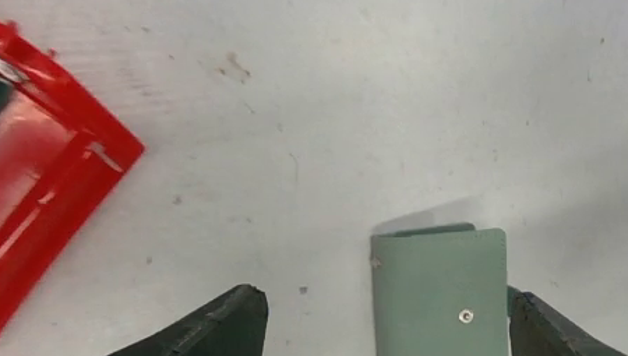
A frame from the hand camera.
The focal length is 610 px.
Q: Would the surface at 136,9 be farther from the viewpoint than the surface at 10,236? Yes or no?
A: yes
Q: Looking at this photo, is the surface at 66,224 farther from the camera than the surface at 155,337? Yes or no?
A: yes
Q: I need to know: is the surface at 595,194 nearer the camera than the surface at 251,117 is? Yes or no?
A: no
Q: Estimate how far from the lens the surface at 468,30 is. Use cm. Round it. Reply in plain English.
A: The depth of the surface at 468,30 is 38 cm.
Q: What's the 3D distance the surface at 136,9 to the surface at 251,117, in cm? Round it. Reply in plain English.
A: The surface at 251,117 lies at a distance from the surface at 136,9 of about 7 cm.
